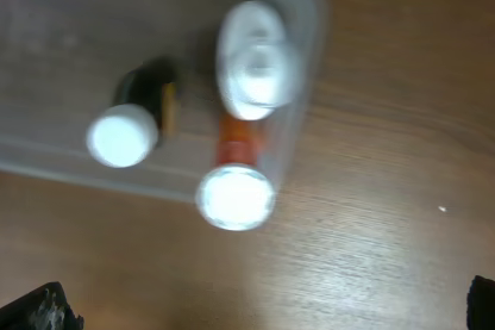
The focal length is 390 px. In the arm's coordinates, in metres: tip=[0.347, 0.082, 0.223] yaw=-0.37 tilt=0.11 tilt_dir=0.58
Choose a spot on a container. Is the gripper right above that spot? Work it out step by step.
Container: pixel (14, 27)
Where the gripper would land: (241, 173)
Gap right in the image: about -0.163 m
Gap up in the image: about 0.064 m
Image right, in the arm's axes = (cos(yaw), sin(yaw)) = (cos(-0.37), sin(-0.37)) = (0.932, -0.362)
Image up, in the arm's axes = (-sin(yaw), cos(yaw)) = (0.362, 0.932)
Move = gap right * image right + gap up * image up = -0.163 * (0.932, -0.362) + 0.064 * (0.362, 0.932) = (-0.129, 0.119) m
New position = tip + move = (0.347, 0.082) + (-0.129, 0.119) = (0.218, 0.201) m
Distance to move = sqrt((-0.129)^2 + 0.119^2) = 0.176 m
Lined up (within 0.02 m)? 0.176 >= 0.02, so no
